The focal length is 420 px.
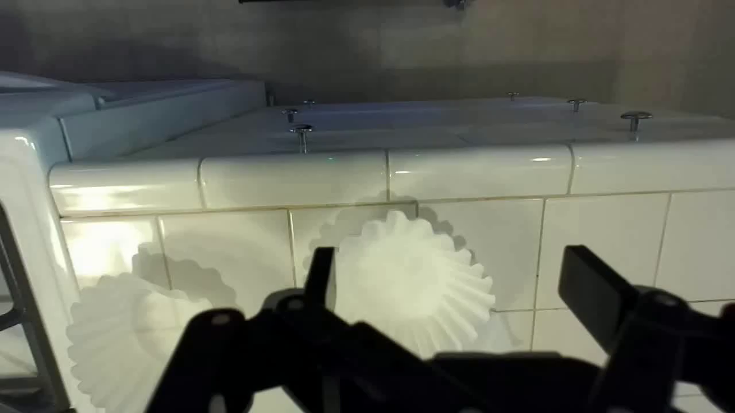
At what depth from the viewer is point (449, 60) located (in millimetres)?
1168

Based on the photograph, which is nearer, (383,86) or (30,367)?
(30,367)

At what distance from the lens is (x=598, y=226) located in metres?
0.372

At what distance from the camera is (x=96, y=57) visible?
3.799ft

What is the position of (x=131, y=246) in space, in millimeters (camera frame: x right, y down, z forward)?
(-209, 32, 368)

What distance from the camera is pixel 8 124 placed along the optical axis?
337 mm

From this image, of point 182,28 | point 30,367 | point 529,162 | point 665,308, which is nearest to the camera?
point 665,308

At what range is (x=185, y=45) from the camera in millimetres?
1148

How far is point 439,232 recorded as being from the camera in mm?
372

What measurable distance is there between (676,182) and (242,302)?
1.299 ft

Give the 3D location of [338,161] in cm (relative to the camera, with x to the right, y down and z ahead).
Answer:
(-2.7, -4.0, 35.3)

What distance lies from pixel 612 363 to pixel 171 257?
14.44 inches

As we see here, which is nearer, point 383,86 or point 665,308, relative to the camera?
point 665,308

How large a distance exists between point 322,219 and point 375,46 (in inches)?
35.92

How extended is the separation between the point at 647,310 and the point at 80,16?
142.0 cm

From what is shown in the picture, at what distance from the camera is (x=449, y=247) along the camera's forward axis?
35.5cm

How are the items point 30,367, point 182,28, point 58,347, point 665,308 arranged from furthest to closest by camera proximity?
point 182,28
point 30,367
point 58,347
point 665,308

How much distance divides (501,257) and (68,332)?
1.188 feet

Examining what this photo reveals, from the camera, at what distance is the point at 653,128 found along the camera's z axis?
1.381 feet

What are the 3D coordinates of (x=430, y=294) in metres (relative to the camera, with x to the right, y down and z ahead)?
(0.054, 0.078, 0.384)

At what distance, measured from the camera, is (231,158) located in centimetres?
35.6

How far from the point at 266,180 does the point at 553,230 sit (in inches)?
9.99

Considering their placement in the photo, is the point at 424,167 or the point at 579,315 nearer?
the point at 579,315
